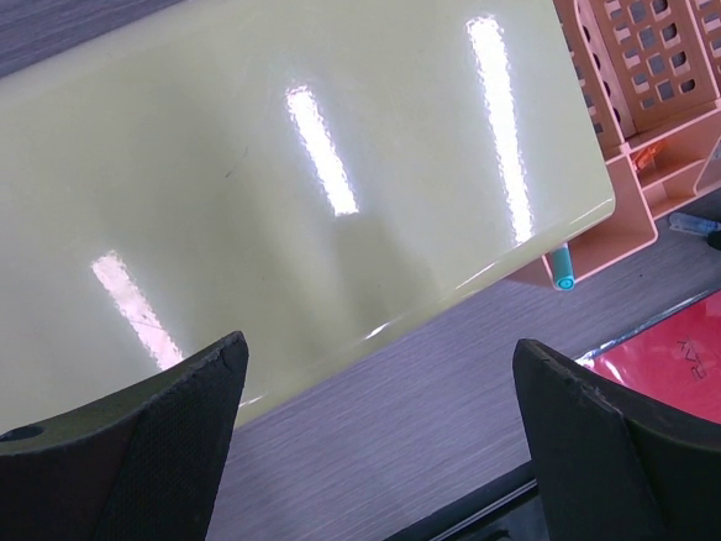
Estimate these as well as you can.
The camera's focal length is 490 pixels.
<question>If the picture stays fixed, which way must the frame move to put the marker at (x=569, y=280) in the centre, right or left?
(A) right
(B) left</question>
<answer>(A)</answer>
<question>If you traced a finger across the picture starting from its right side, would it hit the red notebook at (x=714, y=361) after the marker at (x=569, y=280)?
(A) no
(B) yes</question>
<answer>(A)</answer>
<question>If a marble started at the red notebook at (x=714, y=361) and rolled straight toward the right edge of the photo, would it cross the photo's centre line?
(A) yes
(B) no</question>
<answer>(B)</answer>
